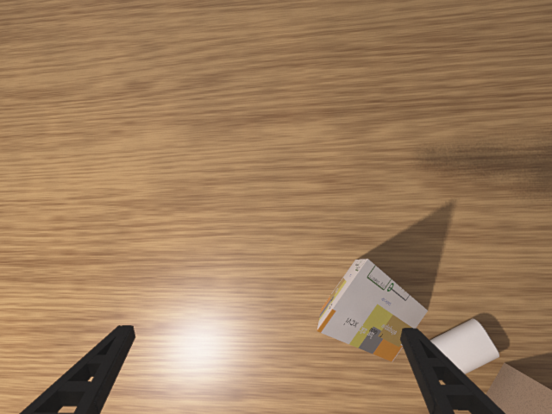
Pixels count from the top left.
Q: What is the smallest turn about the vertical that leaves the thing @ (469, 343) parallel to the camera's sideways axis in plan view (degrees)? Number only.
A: 28
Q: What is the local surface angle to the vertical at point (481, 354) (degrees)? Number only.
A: 87
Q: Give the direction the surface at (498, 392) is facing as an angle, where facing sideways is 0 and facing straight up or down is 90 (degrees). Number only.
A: 0
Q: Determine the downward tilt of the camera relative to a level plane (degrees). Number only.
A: 78
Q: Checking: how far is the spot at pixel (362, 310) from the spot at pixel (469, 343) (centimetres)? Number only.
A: 11
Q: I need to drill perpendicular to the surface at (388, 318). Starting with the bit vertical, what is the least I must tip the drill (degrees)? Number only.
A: 56
